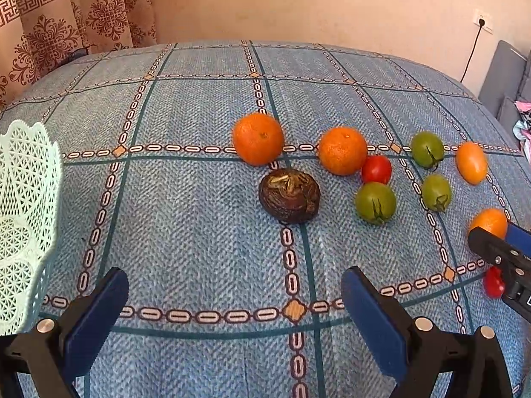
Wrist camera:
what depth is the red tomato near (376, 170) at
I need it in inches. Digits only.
6.8

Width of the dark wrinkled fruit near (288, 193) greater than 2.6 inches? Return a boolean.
false

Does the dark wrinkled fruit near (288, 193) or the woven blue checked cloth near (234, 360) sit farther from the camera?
dark wrinkled fruit

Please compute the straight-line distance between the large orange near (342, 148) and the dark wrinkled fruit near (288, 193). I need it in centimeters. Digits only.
5.8

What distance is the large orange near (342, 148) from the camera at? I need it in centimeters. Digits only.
17.5

